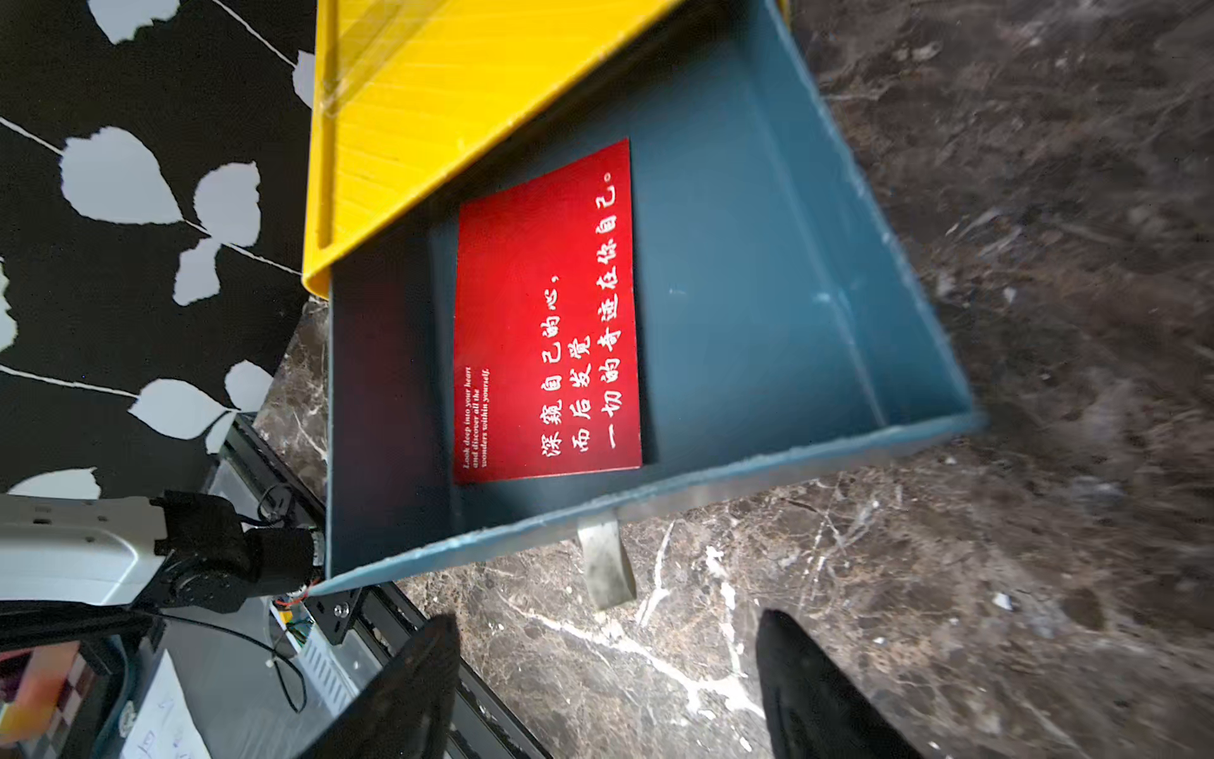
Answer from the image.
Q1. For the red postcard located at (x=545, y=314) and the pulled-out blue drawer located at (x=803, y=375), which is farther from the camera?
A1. the red postcard

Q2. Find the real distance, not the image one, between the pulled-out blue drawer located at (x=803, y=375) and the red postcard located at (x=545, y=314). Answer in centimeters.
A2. 11.1 centimeters

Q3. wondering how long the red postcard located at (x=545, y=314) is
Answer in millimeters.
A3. 137 millimeters

